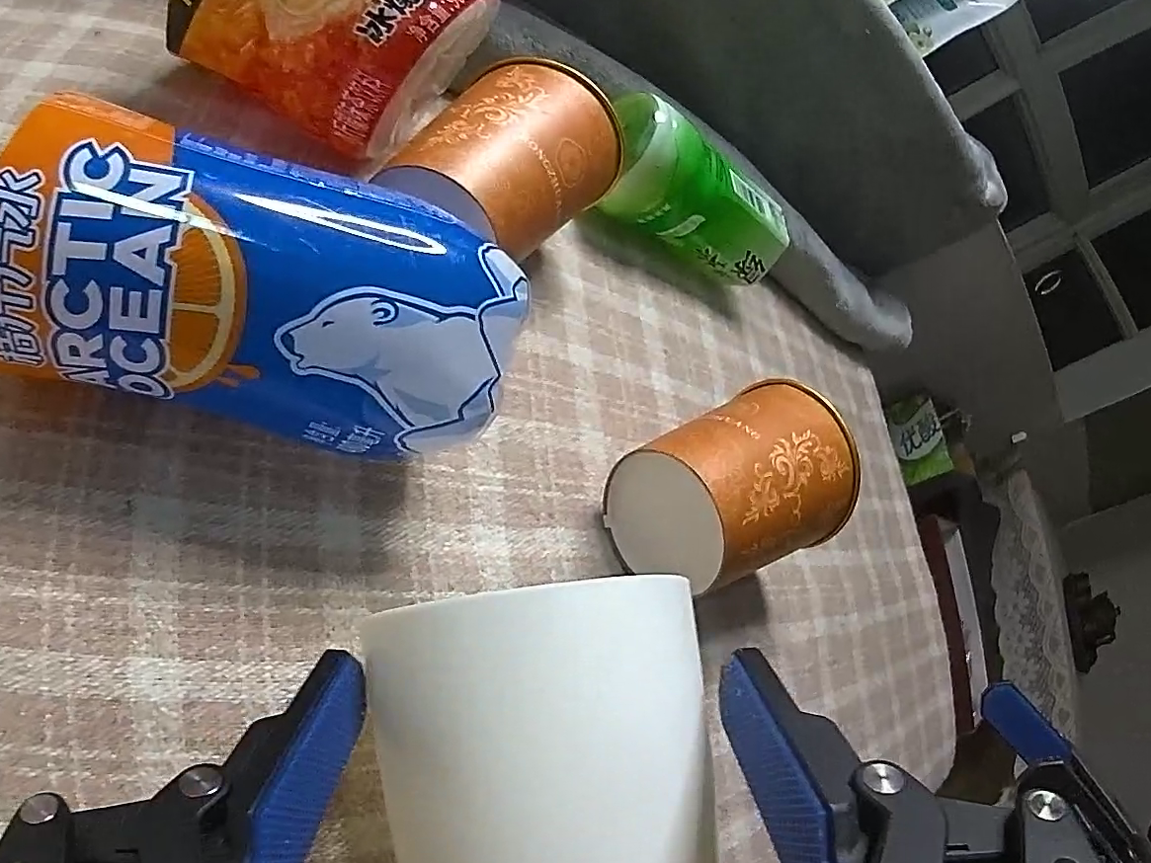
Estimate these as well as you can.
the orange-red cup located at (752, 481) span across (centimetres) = 5.4
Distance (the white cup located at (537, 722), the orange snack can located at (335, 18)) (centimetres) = 18.7
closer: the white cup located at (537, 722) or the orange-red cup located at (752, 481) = white cup
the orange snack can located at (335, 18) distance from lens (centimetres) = 12.6
